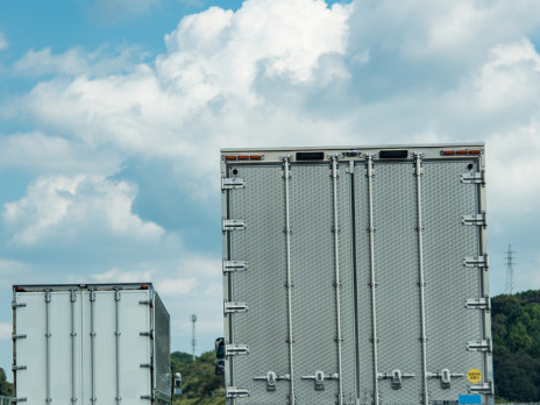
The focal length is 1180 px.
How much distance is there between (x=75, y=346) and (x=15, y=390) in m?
1.25

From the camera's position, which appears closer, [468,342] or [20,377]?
[468,342]

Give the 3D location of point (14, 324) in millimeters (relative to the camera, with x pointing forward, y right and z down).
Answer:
(20091, -4400, 2096)

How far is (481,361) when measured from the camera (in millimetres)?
11289

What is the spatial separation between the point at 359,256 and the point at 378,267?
21 cm

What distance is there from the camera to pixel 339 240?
1150 centimetres

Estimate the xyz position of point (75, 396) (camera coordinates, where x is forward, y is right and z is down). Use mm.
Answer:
(20061, -3347, 3332)

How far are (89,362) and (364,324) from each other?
9.84 metres

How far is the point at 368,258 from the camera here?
11.5 meters

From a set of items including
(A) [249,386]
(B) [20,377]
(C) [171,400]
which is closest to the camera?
(A) [249,386]

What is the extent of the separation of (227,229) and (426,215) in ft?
6.35

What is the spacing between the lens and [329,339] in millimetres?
11284

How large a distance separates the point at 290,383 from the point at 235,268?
121 centimetres

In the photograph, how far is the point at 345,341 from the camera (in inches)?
445

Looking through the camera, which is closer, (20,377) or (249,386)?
(249,386)

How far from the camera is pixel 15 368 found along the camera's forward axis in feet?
65.9

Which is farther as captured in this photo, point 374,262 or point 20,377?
point 20,377

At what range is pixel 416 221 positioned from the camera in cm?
1155

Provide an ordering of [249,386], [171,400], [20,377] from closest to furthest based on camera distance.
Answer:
[249,386] → [20,377] → [171,400]

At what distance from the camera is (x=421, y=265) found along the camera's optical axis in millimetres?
11436

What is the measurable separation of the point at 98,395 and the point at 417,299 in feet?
33.0

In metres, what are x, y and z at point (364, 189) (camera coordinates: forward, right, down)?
(11.63, 0.92, -0.13)

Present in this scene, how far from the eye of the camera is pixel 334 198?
11.6 metres
